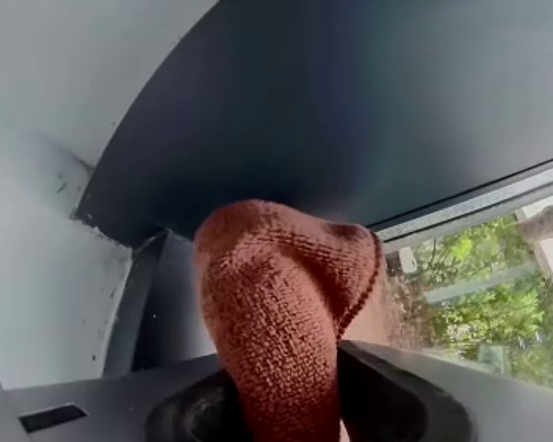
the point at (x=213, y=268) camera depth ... 8 centimetres
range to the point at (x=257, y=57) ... 7 centimetres
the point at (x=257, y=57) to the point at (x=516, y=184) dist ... 14 centimetres
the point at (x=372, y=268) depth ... 9 centimetres
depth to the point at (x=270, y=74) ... 8 centimetres
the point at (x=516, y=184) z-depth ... 9 centimetres
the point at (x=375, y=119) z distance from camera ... 8 centimetres
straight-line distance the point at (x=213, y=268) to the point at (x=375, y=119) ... 8 centimetres
